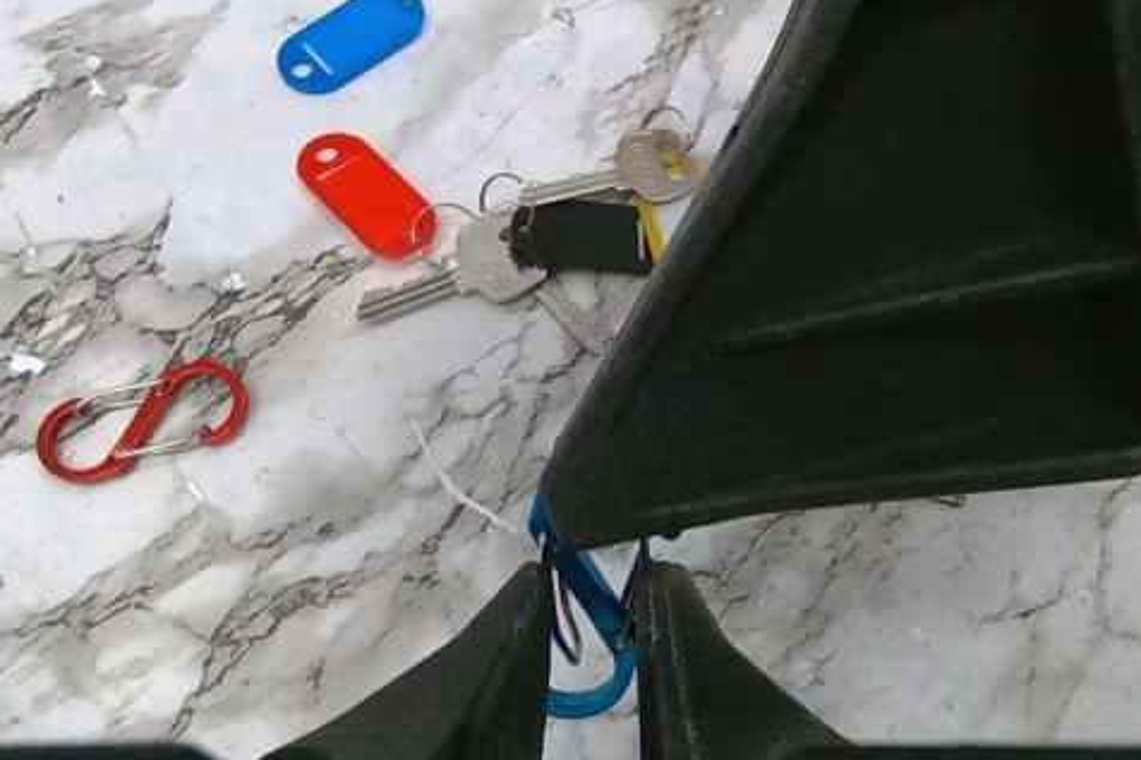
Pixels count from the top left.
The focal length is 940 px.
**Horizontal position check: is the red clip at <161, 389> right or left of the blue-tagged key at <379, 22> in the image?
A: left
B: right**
A

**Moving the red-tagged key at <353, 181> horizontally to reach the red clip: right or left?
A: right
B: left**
B

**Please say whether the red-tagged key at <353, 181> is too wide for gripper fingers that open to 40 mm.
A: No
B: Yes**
A

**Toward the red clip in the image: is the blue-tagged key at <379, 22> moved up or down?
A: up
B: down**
B

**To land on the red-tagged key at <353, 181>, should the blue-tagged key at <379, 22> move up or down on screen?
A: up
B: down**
B

